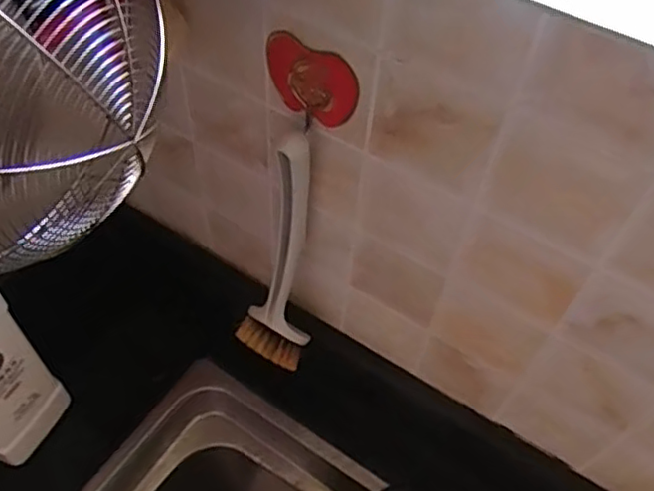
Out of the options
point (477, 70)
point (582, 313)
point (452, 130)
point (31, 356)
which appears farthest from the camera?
point (31, 356)

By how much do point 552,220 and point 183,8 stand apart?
0.817 feet

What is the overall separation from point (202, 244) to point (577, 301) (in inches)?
14.41

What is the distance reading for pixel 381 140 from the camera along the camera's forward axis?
37.9 cm

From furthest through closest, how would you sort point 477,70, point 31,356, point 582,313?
point 31,356 > point 582,313 > point 477,70

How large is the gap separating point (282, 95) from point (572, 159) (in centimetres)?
17.8

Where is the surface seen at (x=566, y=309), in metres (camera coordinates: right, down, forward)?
(0.144, 0.039, 0.384)

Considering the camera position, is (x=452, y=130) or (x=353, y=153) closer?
(x=452, y=130)

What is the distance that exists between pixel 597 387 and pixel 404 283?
14.7 cm

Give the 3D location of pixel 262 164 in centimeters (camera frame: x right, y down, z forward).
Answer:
(-4.6, -5.9, 46.1)

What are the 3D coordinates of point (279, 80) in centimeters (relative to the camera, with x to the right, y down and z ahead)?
(-2.9, -10.1, 38.8)

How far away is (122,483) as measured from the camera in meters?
0.598

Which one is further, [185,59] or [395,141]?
[185,59]

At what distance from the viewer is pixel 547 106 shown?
301 mm

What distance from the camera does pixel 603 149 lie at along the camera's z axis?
29.8 centimetres

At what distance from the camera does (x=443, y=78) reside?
1.065 feet

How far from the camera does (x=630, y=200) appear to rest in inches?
12.18

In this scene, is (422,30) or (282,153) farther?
(282,153)

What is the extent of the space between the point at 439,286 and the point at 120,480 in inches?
14.36

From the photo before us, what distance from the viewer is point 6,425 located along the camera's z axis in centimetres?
53.6

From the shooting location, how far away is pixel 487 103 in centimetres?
31.7

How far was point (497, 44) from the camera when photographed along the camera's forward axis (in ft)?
0.963
